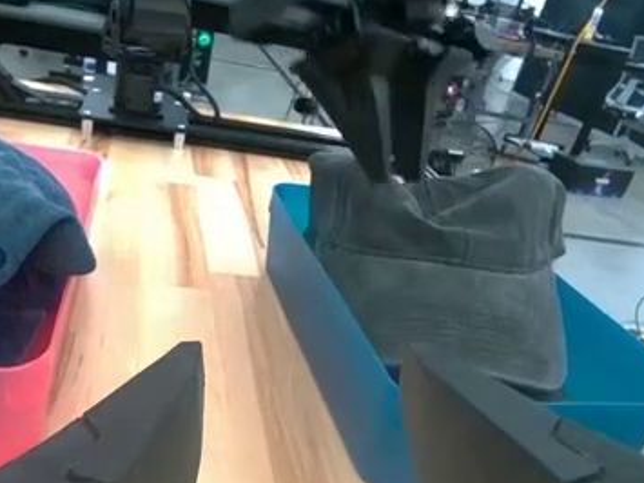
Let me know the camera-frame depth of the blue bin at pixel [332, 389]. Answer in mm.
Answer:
331 mm
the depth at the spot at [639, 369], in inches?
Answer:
13.9 in
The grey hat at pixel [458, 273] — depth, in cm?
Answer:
35.6 cm
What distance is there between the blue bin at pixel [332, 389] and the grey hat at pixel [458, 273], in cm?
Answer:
10.1 cm
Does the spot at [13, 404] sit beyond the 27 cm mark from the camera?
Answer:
no
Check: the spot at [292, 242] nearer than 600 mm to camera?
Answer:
yes
